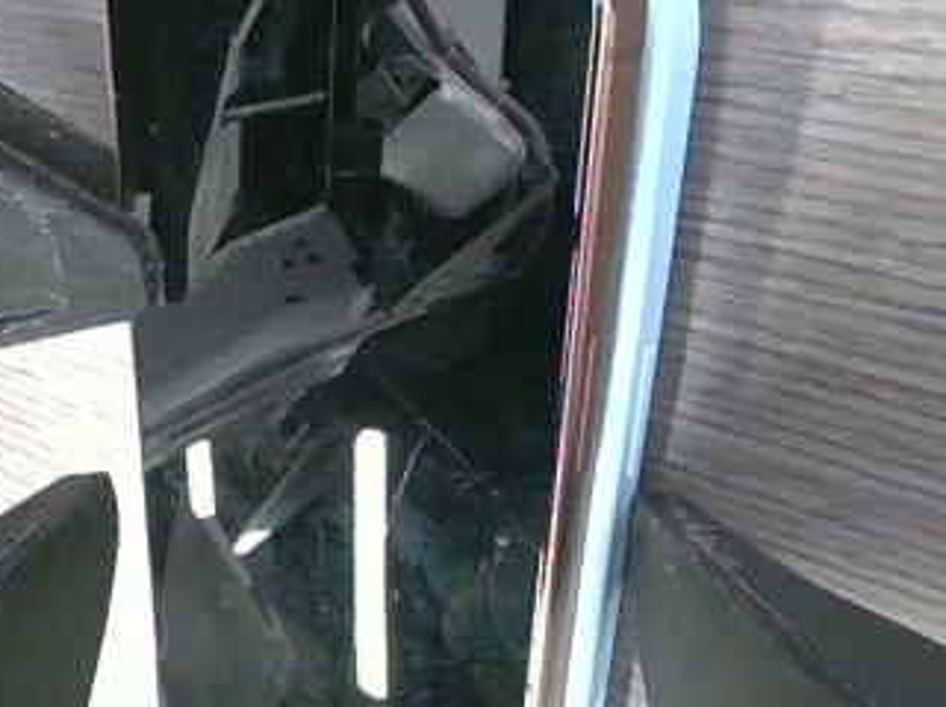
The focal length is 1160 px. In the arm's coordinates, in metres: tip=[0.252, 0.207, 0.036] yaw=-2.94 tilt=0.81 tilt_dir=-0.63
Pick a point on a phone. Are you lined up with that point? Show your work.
Phone: pixel (381, 407)
Where the gripper would land if lowered vertically: (375, 508)
Gap right in the image ≈ 0.002 m
Gap up in the image ≈ 0.014 m
Image right, in the arm's axes = (cos(yaw), sin(yaw)) = (cos(-2.94), sin(-2.94)) = (-0.980, -0.200)
Image up, in the arm's axes = (-sin(yaw), cos(yaw)) = (0.200, -0.980)
Move = gap right × image right + gap up × image up = 0.002 × (-0.980, -0.200) + 0.014 × (0.200, -0.980) = (0.001, -0.014) m
New position = tip + move = (0.252, 0.207) + (0.001, -0.014) = (0.253, 0.193) m
Distance to move = √(0.001² + (-0.014)²) = 0.014 m
Lined up (within 0.02 m)? 0.014 < 0.02, so yes
